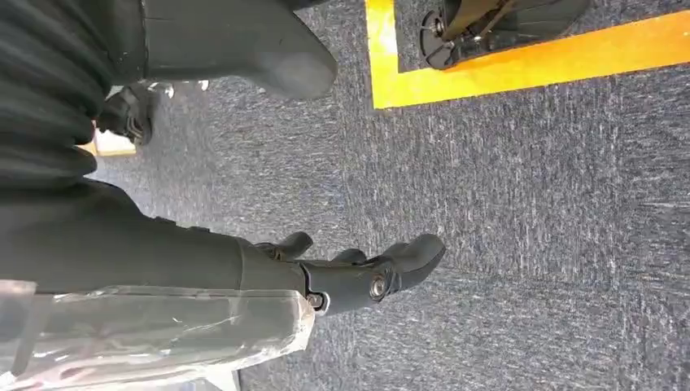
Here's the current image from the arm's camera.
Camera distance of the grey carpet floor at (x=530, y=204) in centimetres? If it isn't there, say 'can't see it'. 55.4 cm or so.
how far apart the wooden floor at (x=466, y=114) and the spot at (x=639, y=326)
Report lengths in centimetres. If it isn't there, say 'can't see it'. can't see it
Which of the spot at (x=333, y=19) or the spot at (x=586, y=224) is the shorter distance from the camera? The spot at (x=586, y=224) sits closer.
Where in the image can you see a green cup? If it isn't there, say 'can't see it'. can't see it
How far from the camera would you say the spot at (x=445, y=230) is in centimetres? It's 64.9 cm away.
